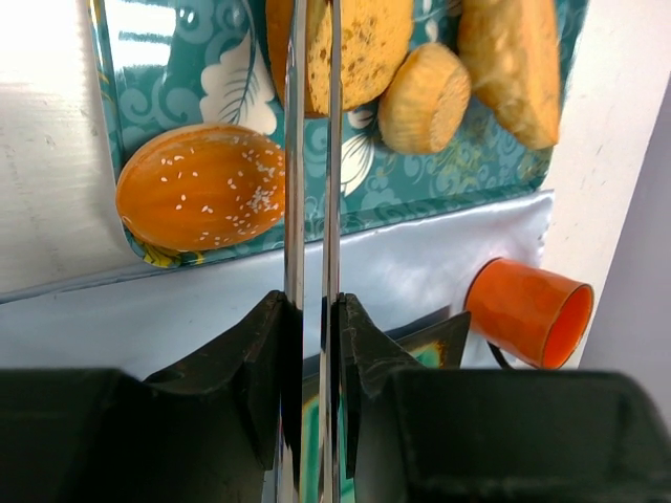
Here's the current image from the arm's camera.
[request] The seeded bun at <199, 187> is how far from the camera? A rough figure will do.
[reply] I'd say 6 inches.
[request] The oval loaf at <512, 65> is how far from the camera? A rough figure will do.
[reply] I'd say 9 inches.
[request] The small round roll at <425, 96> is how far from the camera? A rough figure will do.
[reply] I'd say 9 inches.
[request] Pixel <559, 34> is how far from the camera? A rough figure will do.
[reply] I'd say 14 inches.
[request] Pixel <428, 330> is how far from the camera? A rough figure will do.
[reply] I'd say 14 inches.
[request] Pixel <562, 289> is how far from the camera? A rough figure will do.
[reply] I'd say 14 inches.
